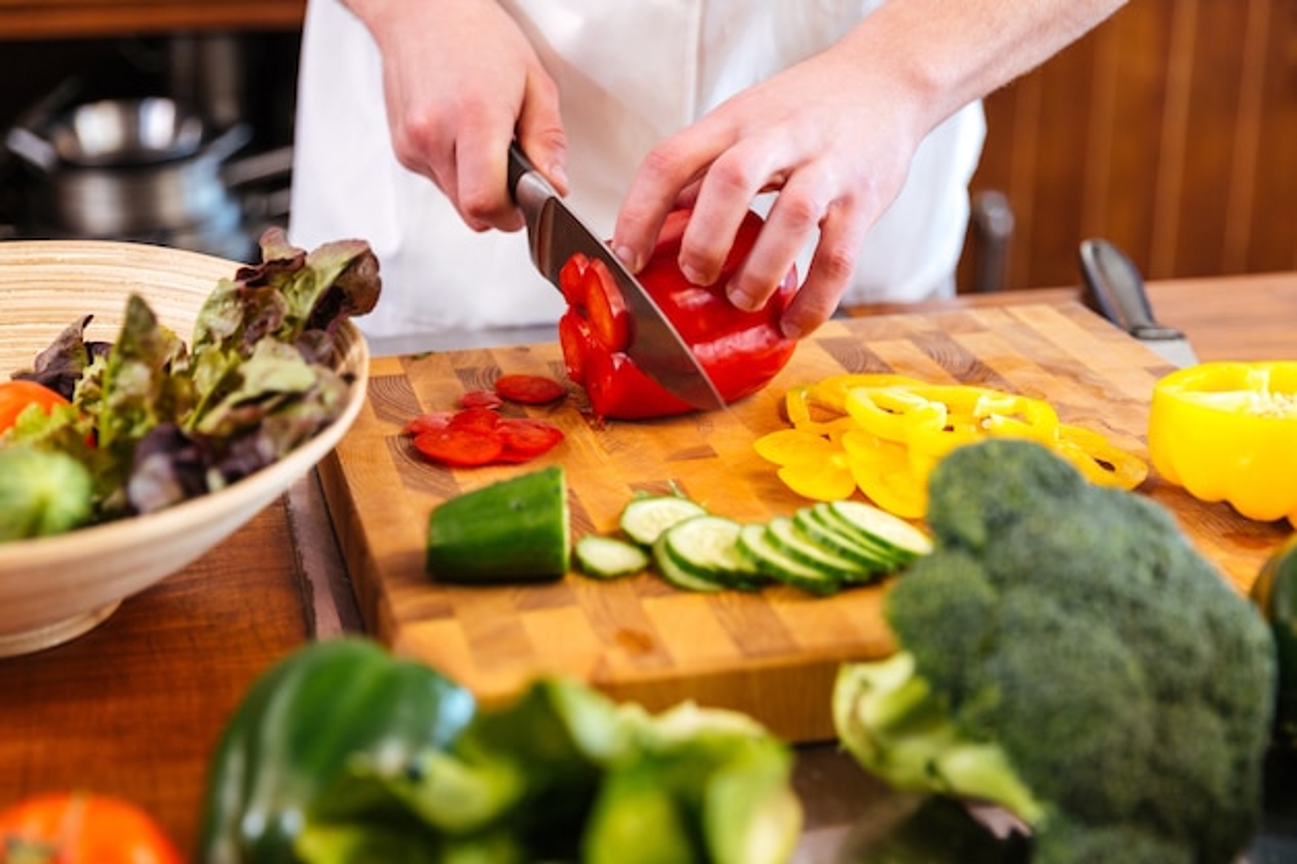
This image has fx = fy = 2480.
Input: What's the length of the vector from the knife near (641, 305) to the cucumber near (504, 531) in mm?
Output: 163
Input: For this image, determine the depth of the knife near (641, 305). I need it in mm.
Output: 1048
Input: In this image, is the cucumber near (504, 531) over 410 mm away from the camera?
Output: Yes.
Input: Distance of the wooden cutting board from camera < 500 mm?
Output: No.
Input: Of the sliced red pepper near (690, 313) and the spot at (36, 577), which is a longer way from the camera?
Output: sliced red pepper near (690, 313)
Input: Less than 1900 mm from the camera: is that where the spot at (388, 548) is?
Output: Yes.
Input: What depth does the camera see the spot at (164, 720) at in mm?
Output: 878
